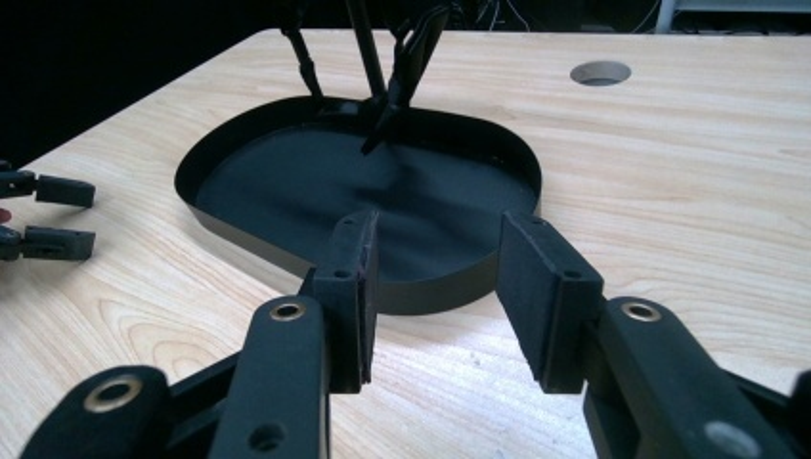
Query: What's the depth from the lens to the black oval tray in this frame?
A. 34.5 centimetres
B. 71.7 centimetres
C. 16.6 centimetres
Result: A
